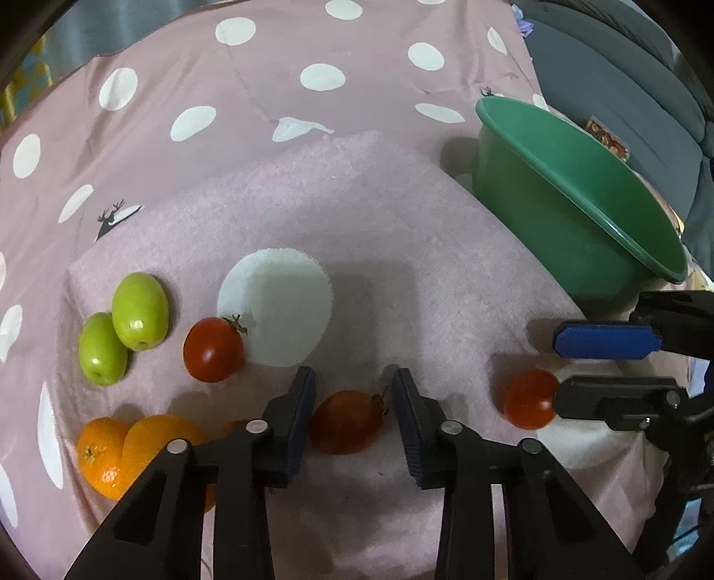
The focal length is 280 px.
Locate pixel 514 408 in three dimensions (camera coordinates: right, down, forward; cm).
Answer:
(6.9, 4.5, 9.9)

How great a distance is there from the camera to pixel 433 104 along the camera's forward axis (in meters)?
0.305

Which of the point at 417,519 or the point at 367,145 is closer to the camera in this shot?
the point at 417,519

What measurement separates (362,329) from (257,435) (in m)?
0.076

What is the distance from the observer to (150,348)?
4.80 inches

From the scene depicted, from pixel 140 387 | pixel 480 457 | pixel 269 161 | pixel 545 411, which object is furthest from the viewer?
pixel 269 161

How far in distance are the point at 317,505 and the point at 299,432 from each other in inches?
1.88

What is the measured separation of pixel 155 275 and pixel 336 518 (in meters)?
0.173

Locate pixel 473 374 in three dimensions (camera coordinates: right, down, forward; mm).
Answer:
(57, 34, 121)

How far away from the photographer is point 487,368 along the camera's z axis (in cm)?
12.1

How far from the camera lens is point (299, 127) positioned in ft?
0.679

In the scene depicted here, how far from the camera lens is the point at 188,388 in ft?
0.394

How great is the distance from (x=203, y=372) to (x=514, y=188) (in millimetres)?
181

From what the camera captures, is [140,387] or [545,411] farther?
[140,387]

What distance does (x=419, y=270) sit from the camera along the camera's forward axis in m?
0.143

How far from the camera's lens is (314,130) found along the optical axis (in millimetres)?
192

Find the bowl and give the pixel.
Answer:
(603, 192)

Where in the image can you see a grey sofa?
(625, 67)

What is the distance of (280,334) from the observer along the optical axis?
136mm

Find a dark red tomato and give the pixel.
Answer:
[346, 422]
